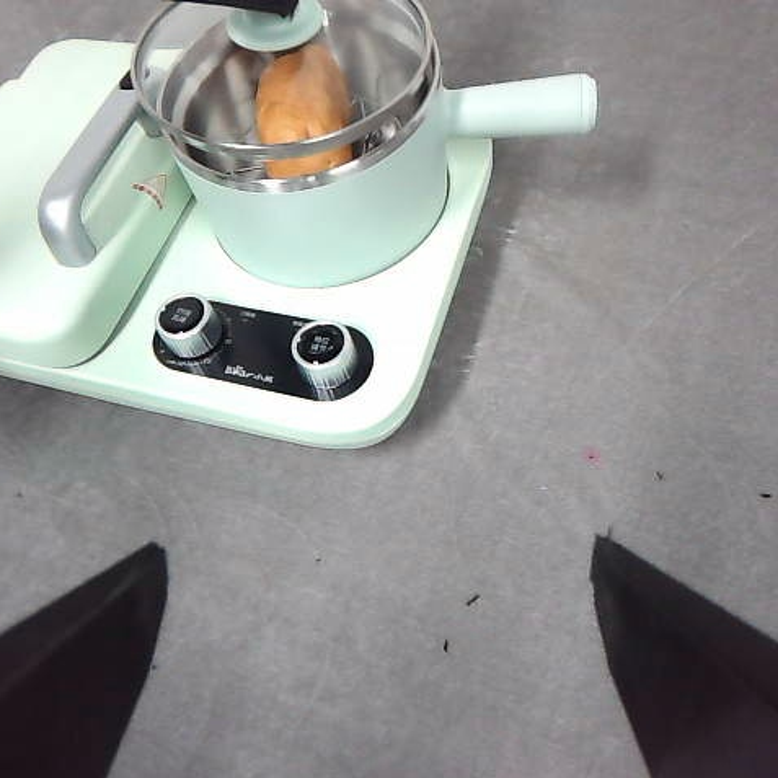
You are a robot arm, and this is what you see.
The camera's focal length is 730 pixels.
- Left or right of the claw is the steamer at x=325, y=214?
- Easy: left.
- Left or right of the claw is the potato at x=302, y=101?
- Easy: left.
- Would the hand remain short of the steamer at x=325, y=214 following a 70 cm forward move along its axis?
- No
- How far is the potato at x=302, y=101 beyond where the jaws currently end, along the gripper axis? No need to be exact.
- Around 31 cm forward.
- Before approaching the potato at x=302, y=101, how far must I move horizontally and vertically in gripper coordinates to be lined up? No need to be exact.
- Move the gripper 4 cm left and 7 cm up.
